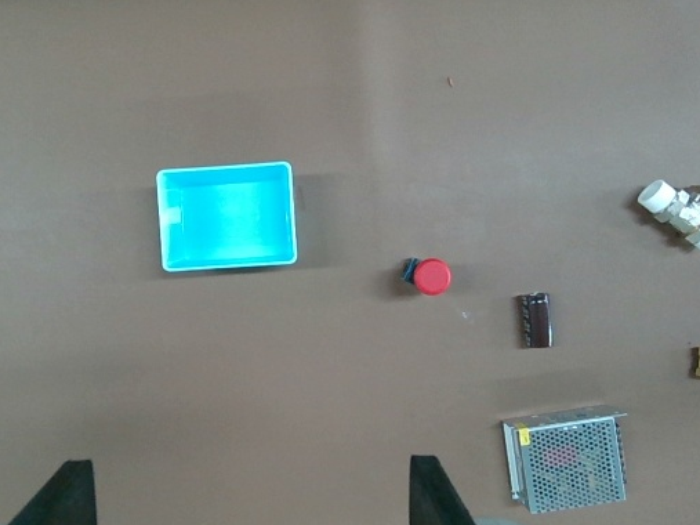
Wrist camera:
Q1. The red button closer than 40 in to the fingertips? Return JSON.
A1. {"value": true}

